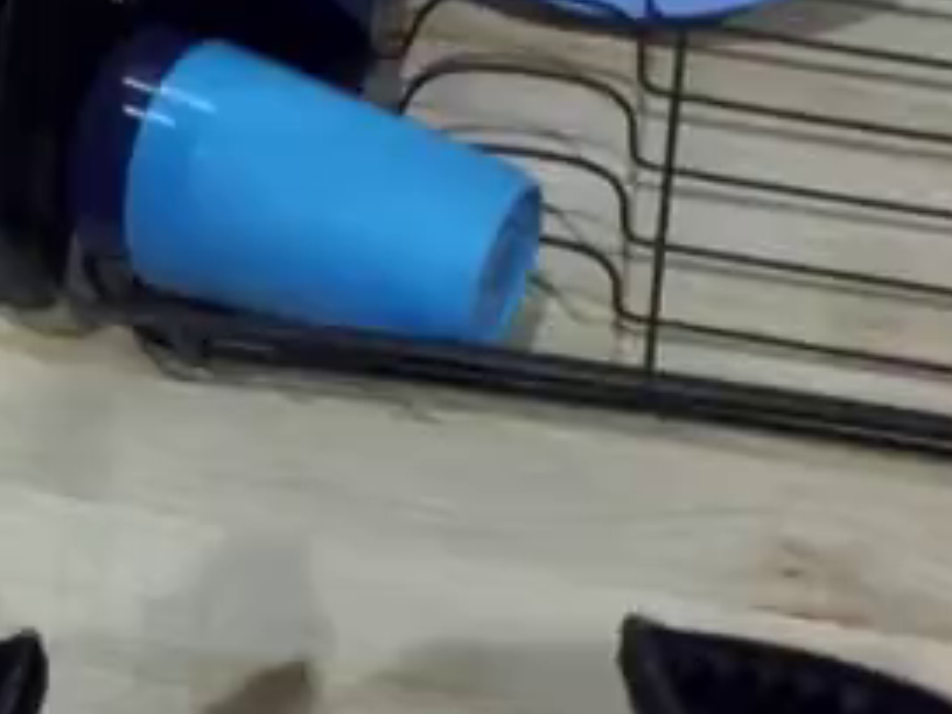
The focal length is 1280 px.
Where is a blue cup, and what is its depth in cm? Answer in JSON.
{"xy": [288, 208], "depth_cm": 34.7}
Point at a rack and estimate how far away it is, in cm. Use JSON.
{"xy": [950, 197], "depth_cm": 45.1}
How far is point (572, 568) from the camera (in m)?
0.434
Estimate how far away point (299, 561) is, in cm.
43.4
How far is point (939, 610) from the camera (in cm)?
43.1
